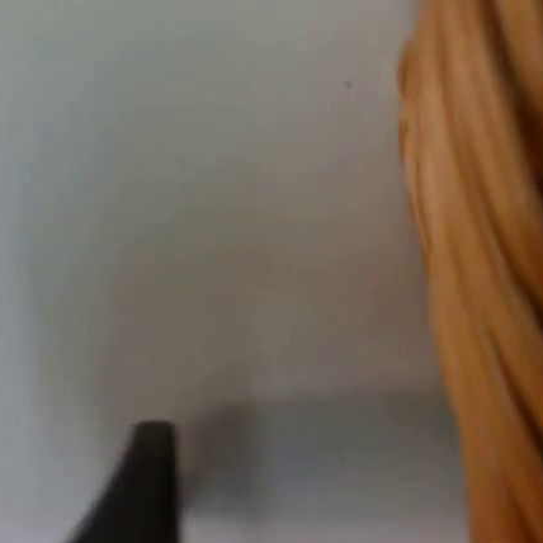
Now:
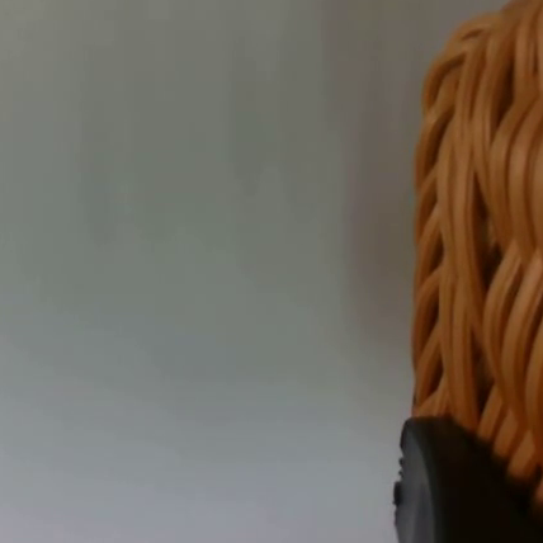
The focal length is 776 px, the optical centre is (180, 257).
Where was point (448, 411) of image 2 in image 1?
moved
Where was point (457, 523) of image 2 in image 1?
on the gripper
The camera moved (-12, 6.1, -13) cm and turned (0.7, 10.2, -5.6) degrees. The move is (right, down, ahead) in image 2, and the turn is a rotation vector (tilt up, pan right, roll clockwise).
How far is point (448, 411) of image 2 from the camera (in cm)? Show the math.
In image 1: it moved, so can't triangulate
Depth ~ 13.5 cm
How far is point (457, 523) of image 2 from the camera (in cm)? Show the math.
In image 1: it moves with the camera, so can't triangulate
Depth ~ 11.0 cm
